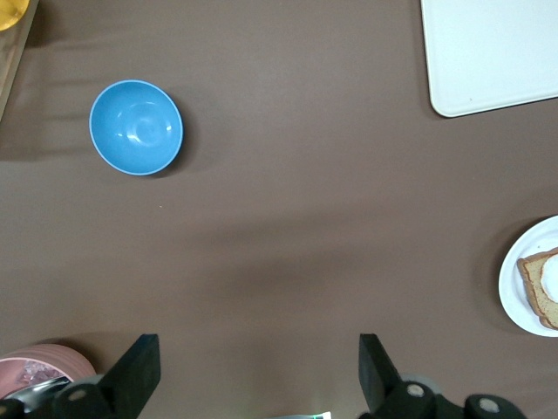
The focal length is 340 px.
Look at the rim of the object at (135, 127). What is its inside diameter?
117 mm.
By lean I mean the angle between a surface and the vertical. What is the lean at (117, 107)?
41 deg.
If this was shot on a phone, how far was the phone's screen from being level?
11 deg.
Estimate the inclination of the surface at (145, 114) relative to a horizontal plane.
13 deg.
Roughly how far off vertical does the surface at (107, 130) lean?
38 deg.
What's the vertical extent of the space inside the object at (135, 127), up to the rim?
41 mm.
